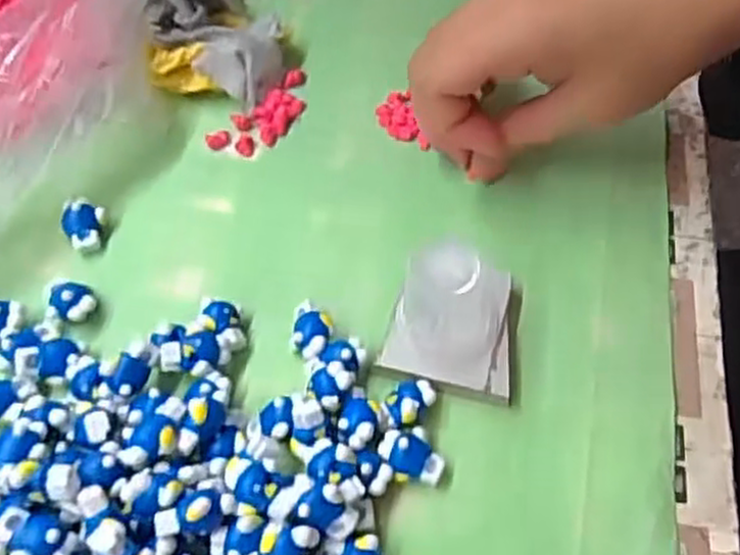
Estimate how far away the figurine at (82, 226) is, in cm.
29.3
